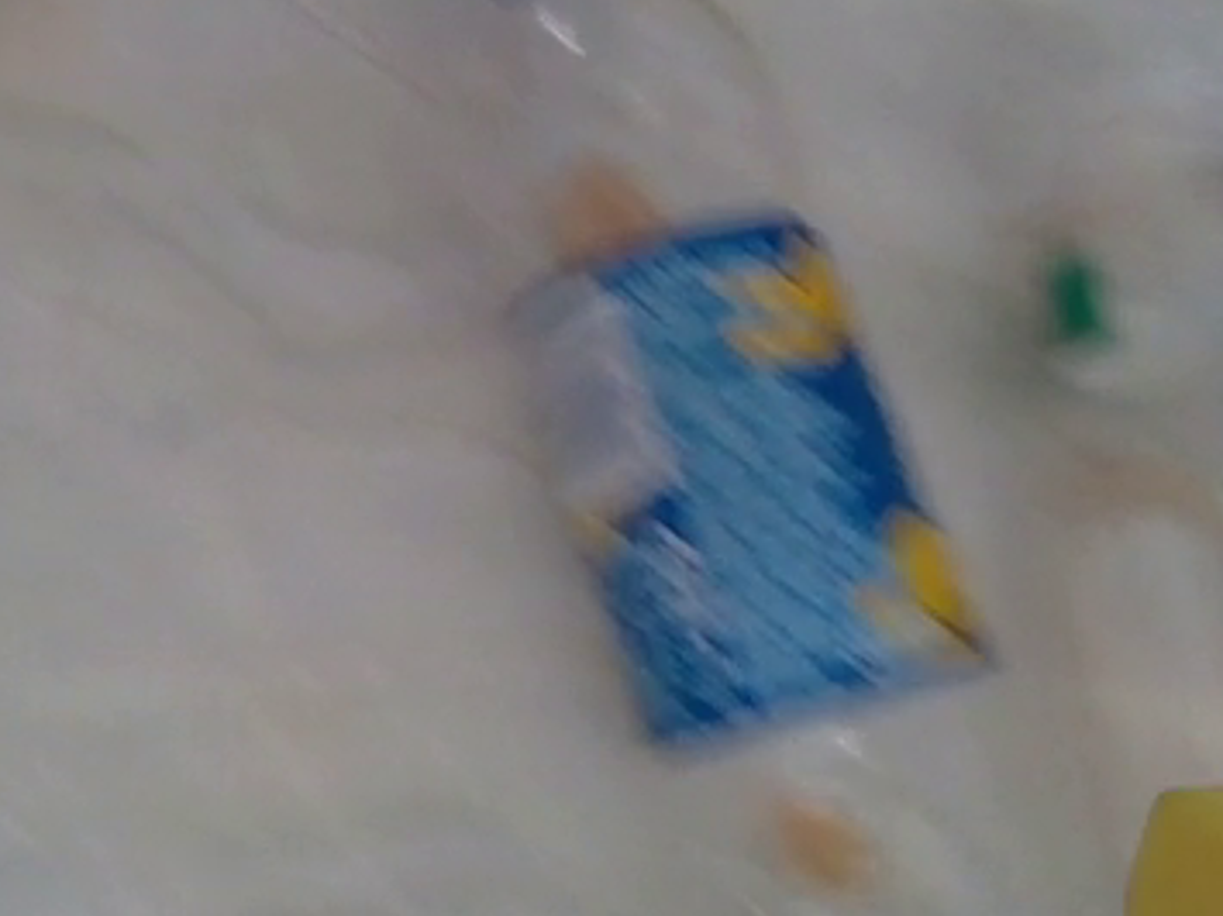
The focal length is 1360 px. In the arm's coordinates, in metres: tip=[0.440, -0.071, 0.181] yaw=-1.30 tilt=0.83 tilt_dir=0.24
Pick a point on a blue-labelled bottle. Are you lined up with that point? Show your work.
Blue-labelled bottle: pixel (738, 473)
Spot straight below the gripper: (412, 876)
Offset right in the picture ≈ 0.048 m
Offset up in the picture ≈ 0.056 m
Picture right, in the arm's axes = (cos(yaw), sin(yaw)) = (cos(-1.30), sin(-1.30)) = (0.267, -0.964)
Picture up, in the arm's axes = (-sin(yaw), cos(yaw)) = (0.964, 0.267)
Move = offset right × picture right + offset up × picture up = 0.048 × (0.267, -0.964) + 0.056 × (0.964, 0.267) = (0.067, -0.031) m
New position = tip + move = (0.440, -0.071) + (0.067, -0.031) = (0.507, -0.102) m
Distance to move = √(0.067² + (-0.031)²) = 0.074 m
Lined up (within 0.02 m)? 0.074 ≥ 0.02, so no
